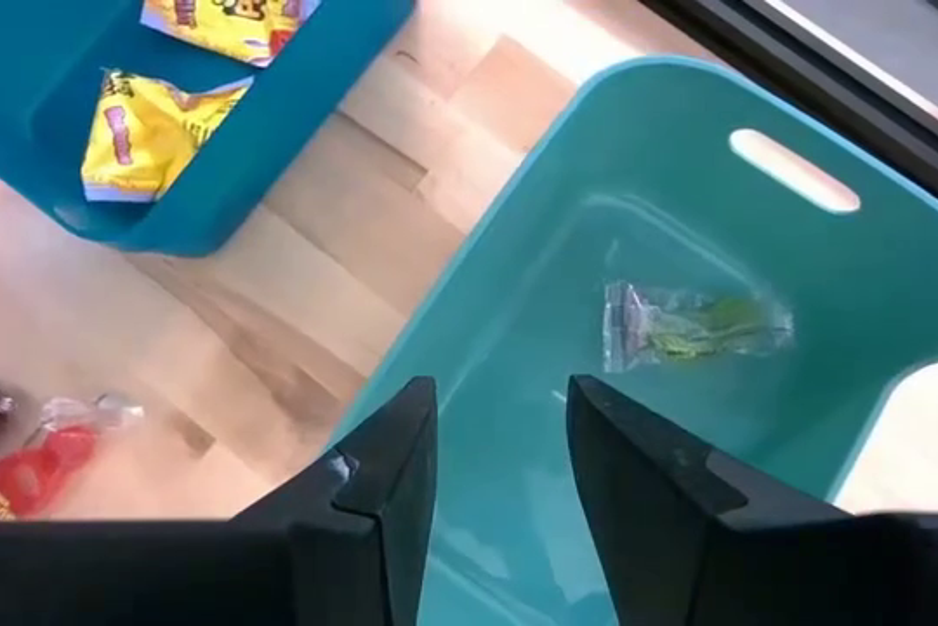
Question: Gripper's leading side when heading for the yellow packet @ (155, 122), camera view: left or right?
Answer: left

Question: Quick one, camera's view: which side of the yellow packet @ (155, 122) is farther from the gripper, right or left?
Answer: left

